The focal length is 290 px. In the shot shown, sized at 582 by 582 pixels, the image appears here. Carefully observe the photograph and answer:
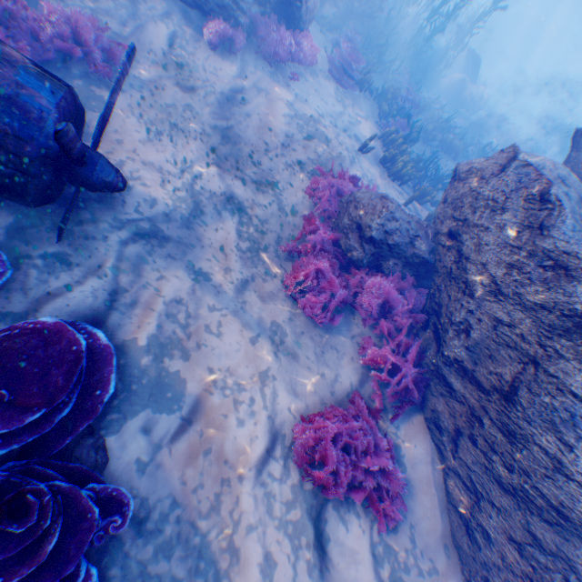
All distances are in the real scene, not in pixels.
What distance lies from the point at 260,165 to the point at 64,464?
6.19 m

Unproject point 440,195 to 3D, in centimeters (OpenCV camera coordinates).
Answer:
(583, -374, 1134)

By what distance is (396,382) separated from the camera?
17.8 ft

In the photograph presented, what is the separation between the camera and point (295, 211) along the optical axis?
21.4 ft

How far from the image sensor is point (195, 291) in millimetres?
4633

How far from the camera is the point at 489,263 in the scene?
14.6ft

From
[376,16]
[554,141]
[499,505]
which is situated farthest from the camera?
[554,141]

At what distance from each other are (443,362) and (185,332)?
13.8ft

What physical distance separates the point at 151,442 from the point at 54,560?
3.83 ft

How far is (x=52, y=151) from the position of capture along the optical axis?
329cm

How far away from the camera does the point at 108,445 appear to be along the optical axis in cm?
320

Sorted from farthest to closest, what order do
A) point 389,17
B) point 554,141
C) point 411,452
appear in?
point 554,141, point 389,17, point 411,452

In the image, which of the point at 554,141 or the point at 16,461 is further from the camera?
the point at 554,141

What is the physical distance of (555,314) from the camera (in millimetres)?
3742

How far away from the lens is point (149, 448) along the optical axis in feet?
11.0

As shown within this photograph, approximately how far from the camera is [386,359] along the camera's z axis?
5102 millimetres

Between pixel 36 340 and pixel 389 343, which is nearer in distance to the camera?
pixel 36 340

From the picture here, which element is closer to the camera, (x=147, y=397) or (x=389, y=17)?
(x=147, y=397)

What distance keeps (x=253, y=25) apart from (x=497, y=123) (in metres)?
21.8

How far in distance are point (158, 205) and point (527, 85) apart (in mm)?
70924

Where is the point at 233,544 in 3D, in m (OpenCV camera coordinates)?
(-0.65, 2.83, 3.25)

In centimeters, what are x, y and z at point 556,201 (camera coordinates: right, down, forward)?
(366, -124, 402)

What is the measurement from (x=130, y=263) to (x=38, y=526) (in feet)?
9.98
